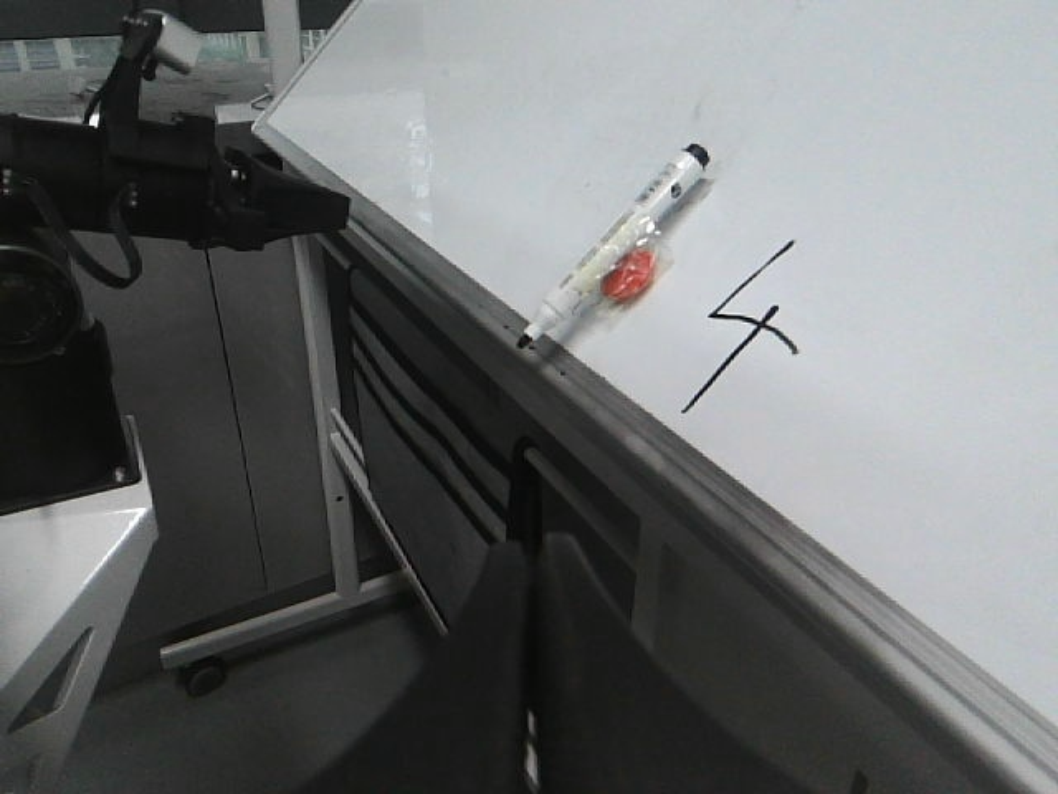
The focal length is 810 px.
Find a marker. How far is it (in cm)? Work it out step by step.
Pixel: (681, 172)
Edge pixels: (529, 343), (705, 150)
Span in pixels = √((705 − 529)² + (343 − 150)²) = 261 px
Actual span ≈ 12.6 cm
Depth = focal length × actual span / span in pixels = 810 × 12.6 / 261 = 39.1 cm
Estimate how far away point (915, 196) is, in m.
0.32
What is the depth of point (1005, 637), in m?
0.23
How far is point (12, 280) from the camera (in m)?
0.39
